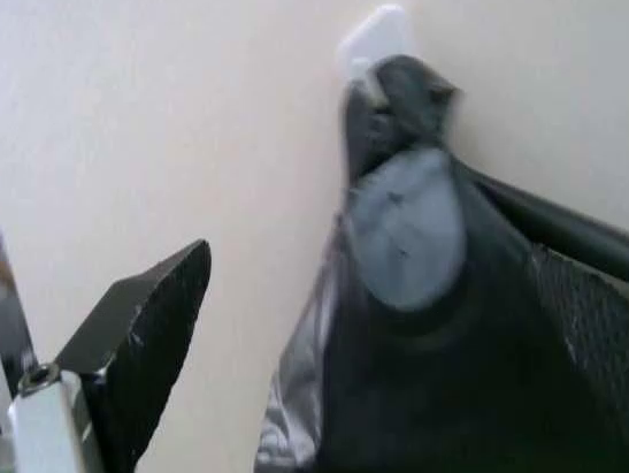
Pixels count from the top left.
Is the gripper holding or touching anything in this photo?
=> No, the visible gripper finger does not appear to be holding or touching anything.
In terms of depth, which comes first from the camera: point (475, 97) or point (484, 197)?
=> Point (484, 197)
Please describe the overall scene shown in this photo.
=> A dark, bag-like item with a grey patch hangs from a small white hook on a plain, pale wall. Part of a gripper with a black fingertip is visible at the lower left. The image is somewhat blurry.
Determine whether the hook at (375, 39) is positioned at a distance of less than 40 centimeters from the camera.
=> Yes
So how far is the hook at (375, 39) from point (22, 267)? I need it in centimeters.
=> 56.8 centimeters
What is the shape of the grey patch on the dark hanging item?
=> Roughly oval.
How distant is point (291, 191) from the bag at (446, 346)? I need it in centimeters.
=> 16.8 centimeters
